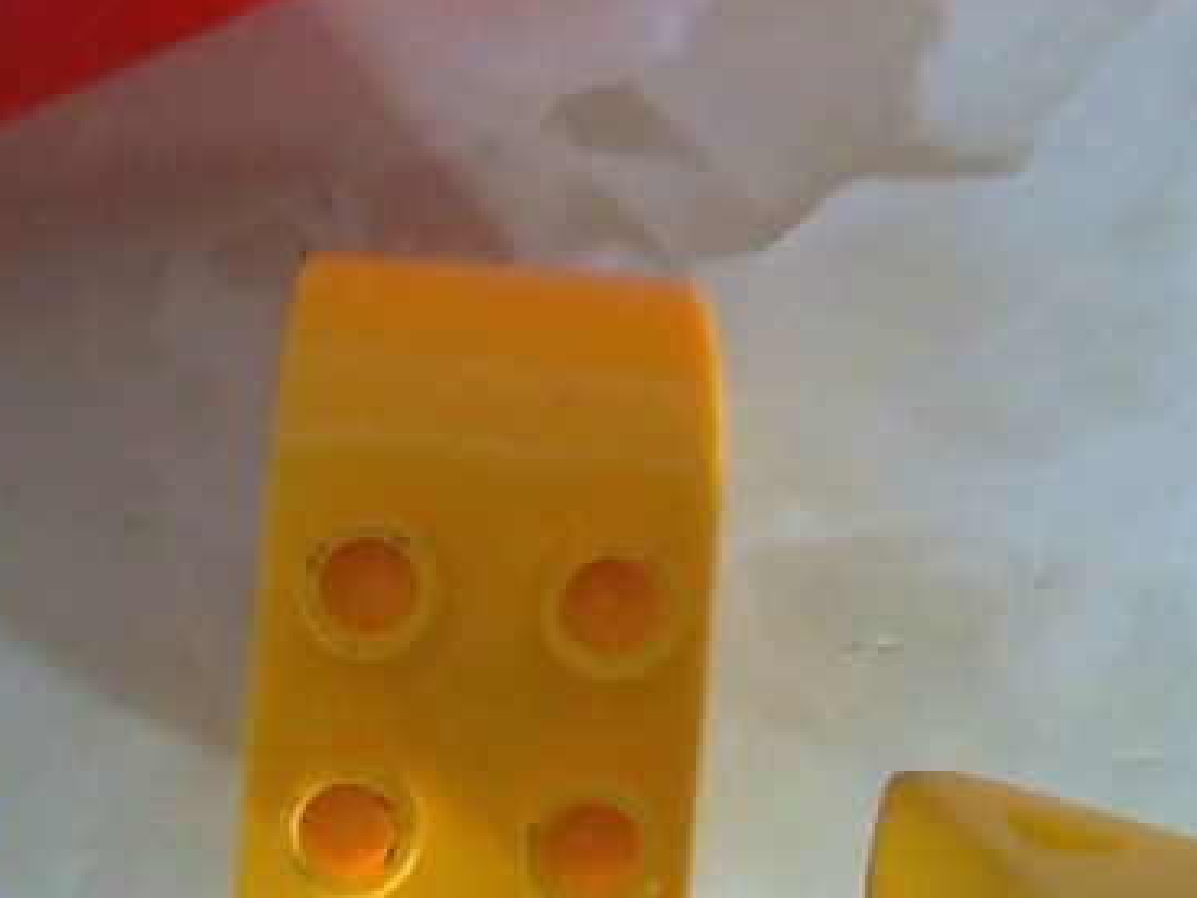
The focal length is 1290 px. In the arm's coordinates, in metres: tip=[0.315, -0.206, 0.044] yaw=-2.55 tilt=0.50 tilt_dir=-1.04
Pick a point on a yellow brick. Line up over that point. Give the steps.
Yellow brick: pixel (479, 681)
Spot straight below the gripper: (425, 832)
Offset right in the image ≈ 0.004 m
Offset up in the image ≈ 0.013 m
Image right, in the arm's axes = (cos(yaw), sin(yaw)) = (cos(-2.55), sin(-2.55)) = (-0.830, -0.558)
Image up, in the arm's axes = (-sin(yaw), cos(yaw)) = (0.558, -0.830)
Move = offset right × image right + offset up × image up = 0.004 × (-0.830, -0.558) + 0.013 × (0.558, -0.830) = (0.004, -0.013) m
Goal = tip + move = (0.315, -0.206) + (0.004, -0.013) = (0.319, -0.219) m
Distance to move = √(0.004² + (-0.013)²) = 0.014 m
Lined up before the move (within 0.02 m)? 0.014 < 0.02, so yes
